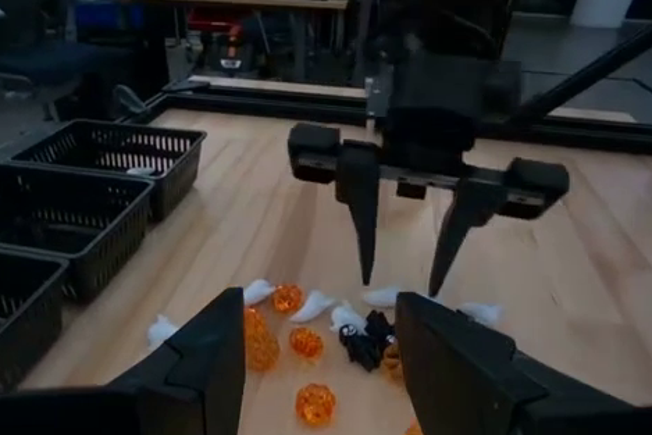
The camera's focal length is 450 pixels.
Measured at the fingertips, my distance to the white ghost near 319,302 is 0.213m.
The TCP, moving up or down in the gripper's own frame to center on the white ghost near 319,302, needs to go 0.097m down.
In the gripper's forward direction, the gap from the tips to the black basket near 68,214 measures 0.292m.
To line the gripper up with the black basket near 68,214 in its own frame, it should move 0.223m to the left and 0.064m down.
